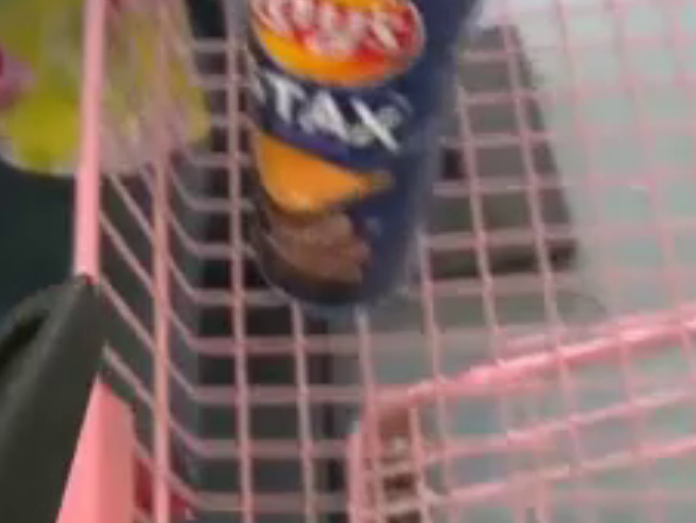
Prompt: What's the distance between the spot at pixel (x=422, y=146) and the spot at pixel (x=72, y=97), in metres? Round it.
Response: 0.27 m.

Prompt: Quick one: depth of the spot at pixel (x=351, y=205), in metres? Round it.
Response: 0.33 m.

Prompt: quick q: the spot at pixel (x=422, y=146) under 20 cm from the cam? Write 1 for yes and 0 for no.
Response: 0

